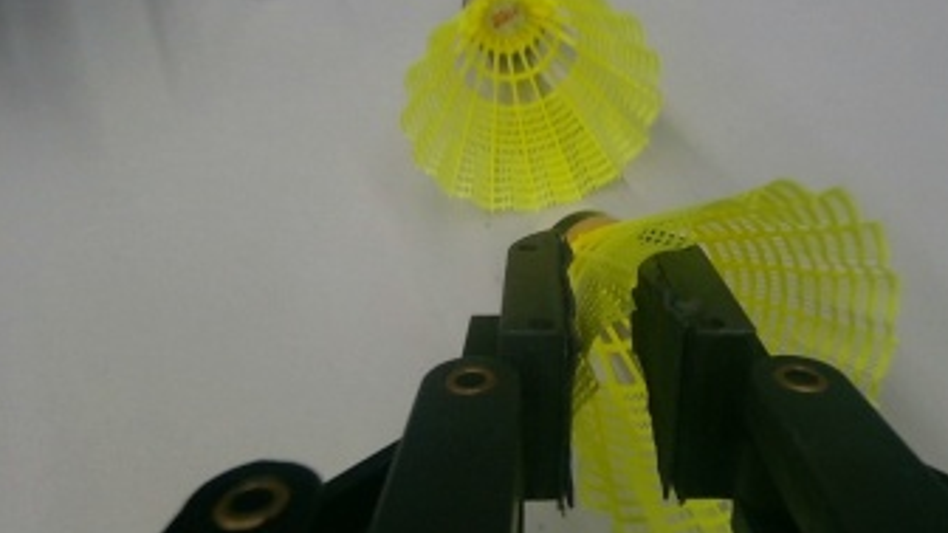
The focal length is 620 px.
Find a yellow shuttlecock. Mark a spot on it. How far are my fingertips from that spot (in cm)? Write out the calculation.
Where the fingertips would meet: pixel (597, 278), depth ≈ 11.2 cm
Yellow shuttlecock: pixel (534, 100), depth ≈ 18.4 cm
Ahead = object depth - fingertip depth = 18.4 - 11.2 = 7.2 cm
Right of the fingertips ≈ -1.3 cm
Down from the fingertips ≈ -4.9 cm
Straight-line distance = √(ahead² + right² + down²) = √(7.2² + (-1.3)² + (-4.9)²) = 8.8 cm
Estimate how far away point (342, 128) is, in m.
0.20
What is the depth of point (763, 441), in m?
0.07
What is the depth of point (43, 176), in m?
0.20
